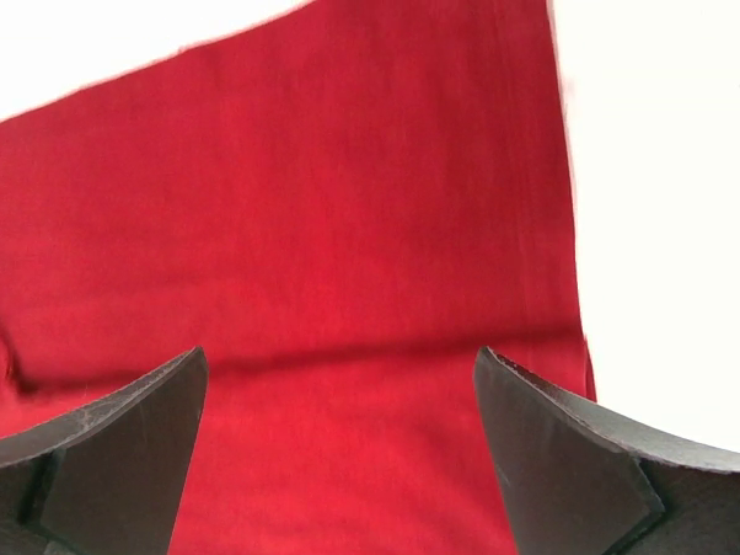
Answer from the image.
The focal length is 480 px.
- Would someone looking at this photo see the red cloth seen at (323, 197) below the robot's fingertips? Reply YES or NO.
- NO
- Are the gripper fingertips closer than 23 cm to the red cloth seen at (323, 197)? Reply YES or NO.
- YES
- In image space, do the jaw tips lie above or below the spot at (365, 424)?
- above
